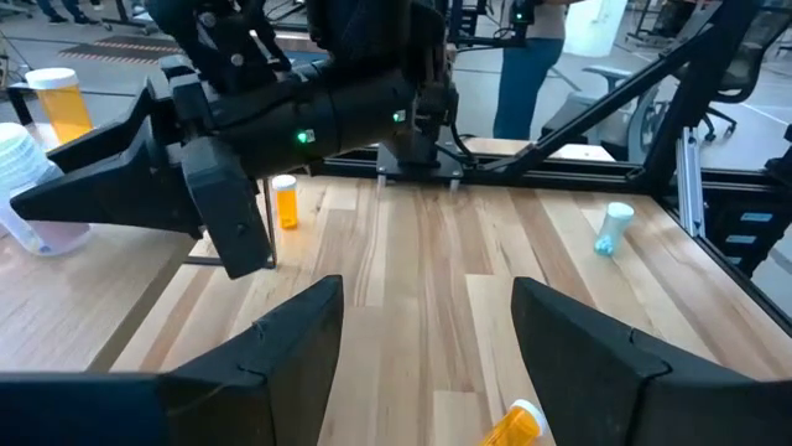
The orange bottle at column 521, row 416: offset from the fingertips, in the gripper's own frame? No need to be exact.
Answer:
Move 8 centimetres right, 17 centimetres down and 13 centimetres forward.
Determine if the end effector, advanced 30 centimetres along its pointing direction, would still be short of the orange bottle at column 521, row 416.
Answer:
no
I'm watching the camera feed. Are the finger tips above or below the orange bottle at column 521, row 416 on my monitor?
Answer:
The finger tips appear above the orange bottle at column 521, row 416 in the camera image.
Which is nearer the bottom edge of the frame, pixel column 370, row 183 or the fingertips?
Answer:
The fingertips are nearer the bottom of the frame than pixel column 370, row 183.
